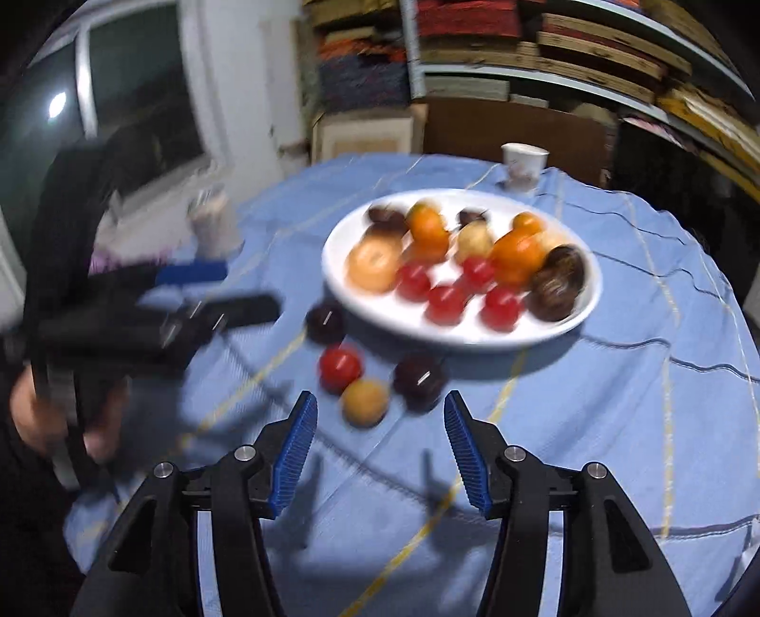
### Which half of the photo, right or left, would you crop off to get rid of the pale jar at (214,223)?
left

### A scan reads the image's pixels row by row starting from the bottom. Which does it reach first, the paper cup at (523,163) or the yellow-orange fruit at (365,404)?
the yellow-orange fruit

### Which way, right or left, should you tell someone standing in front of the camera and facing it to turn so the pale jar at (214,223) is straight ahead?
right

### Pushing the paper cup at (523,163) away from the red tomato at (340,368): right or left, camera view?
right

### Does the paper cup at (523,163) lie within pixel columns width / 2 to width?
yes

